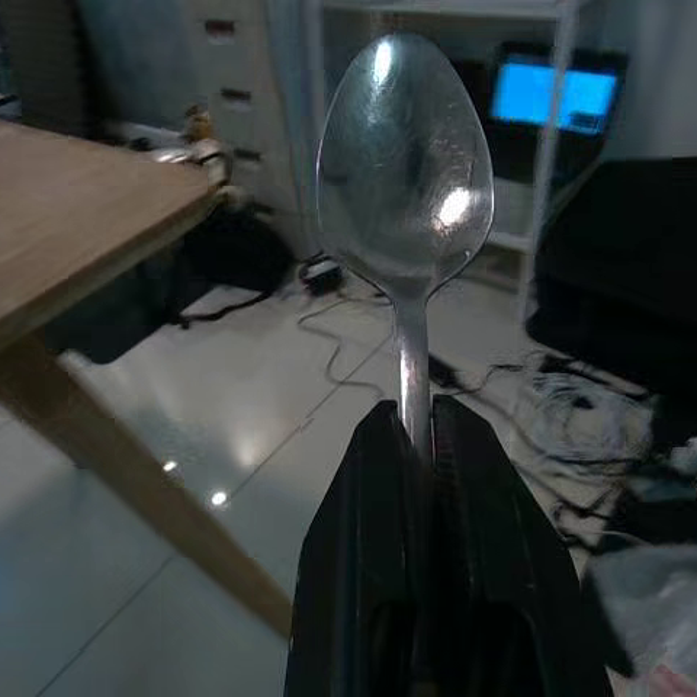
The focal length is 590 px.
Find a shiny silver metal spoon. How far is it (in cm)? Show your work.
Position in the image: (404, 174)
Edge pixels: (324, 247), (479, 247)
Apparent size = 479 − 324 = 155 px
Physical size ≈ 3.3 cm
Depth = focal length × physical size ÷ apparent size = 590 × 3.3 ÷ 155 = 12.6 cm
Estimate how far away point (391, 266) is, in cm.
12.4
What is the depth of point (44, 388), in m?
0.394
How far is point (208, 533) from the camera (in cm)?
54.9
